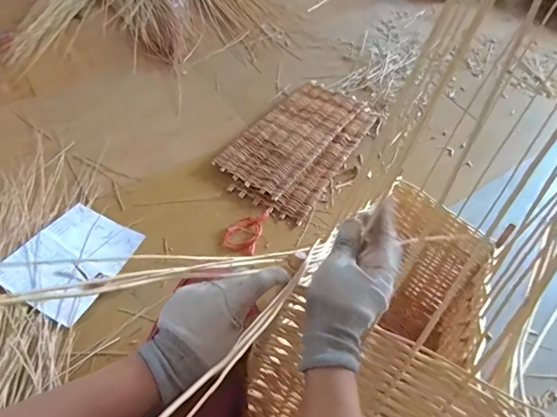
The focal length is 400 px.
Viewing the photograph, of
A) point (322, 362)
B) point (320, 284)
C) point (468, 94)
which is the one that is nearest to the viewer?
point (322, 362)

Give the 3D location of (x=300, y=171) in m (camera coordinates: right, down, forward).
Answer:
(0.070, -0.116, 1.280)

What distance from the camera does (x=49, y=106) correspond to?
4.779 feet

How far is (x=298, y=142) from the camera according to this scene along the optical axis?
1347 mm

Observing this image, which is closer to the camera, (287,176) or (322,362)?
(322,362)

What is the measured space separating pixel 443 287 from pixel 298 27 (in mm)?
1390

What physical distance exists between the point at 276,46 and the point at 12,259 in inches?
51.55

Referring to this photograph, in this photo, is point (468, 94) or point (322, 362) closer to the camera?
point (322, 362)

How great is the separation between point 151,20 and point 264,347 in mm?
1695

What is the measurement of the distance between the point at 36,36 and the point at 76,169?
779 millimetres

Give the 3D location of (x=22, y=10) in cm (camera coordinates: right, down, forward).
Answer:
(-111.1, -86.0, 175.2)

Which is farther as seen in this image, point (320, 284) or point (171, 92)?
point (171, 92)

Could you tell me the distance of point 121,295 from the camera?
1002mm

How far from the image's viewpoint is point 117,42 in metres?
1.69

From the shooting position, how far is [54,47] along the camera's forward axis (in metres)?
1.64

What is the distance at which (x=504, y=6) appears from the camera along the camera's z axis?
2059 millimetres

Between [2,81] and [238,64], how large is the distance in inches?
34.27

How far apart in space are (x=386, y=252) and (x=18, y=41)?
183.4 cm

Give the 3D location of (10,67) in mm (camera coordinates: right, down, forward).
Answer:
(-1021, -537, 1542)

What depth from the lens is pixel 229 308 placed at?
0.42m

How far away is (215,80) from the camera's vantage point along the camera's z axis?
1577 mm

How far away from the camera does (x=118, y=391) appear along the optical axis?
1.222 ft

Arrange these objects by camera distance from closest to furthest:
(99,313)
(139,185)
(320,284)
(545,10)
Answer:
(320,284) < (99,313) < (139,185) < (545,10)
